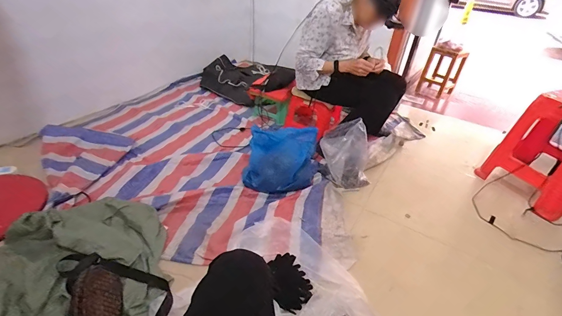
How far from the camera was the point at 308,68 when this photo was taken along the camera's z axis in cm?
159.1

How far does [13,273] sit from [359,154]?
1543 mm

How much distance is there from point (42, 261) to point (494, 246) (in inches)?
68.94

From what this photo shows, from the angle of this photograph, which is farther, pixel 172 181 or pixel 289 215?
pixel 172 181

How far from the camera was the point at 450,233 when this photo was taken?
1332 mm

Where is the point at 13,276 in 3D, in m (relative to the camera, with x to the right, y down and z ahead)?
(-0.931, 0.413, 1.050)

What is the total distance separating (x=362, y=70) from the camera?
58.51 inches

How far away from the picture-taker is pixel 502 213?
4.791ft

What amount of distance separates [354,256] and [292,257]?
10.43 inches

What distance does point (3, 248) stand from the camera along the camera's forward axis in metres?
1.118

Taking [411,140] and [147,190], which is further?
[411,140]

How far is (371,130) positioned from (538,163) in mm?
901

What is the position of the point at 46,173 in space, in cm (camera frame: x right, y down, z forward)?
(-121.0, 8.0, 155.5)

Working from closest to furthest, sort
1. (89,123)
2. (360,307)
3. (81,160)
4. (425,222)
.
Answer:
(360,307) < (425,222) < (81,160) < (89,123)

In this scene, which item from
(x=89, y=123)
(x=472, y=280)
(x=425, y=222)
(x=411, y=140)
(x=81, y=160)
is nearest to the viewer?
(x=472, y=280)

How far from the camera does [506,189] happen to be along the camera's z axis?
1.598 metres

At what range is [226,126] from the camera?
2.147 metres

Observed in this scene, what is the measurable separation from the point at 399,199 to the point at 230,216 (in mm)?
849

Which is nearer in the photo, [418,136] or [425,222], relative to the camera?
[425,222]

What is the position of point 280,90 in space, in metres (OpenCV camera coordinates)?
(-0.004, -0.430, 1.918)

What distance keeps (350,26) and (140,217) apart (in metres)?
1.337

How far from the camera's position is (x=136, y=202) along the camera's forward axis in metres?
1.314

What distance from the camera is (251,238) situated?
1.159 m
